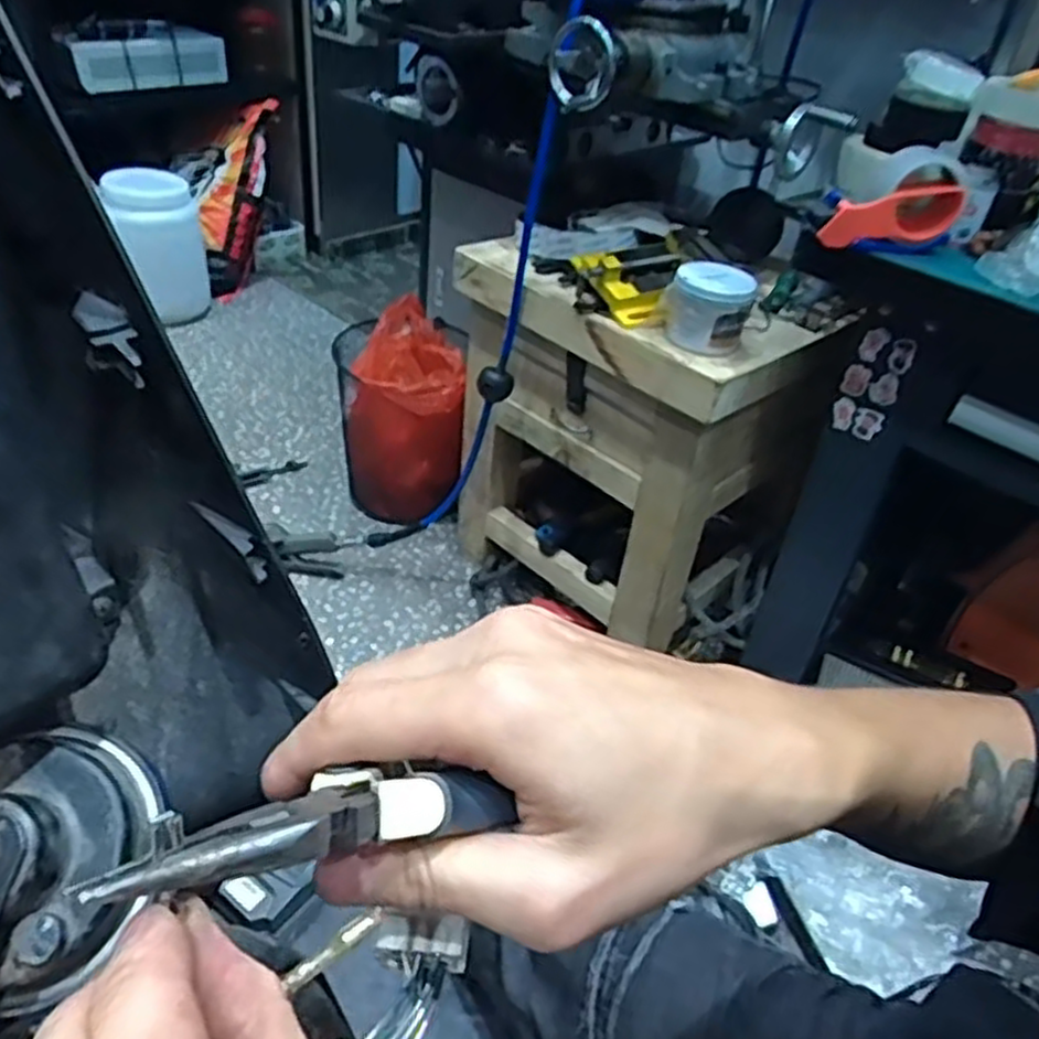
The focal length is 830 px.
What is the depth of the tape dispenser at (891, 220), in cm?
100.0
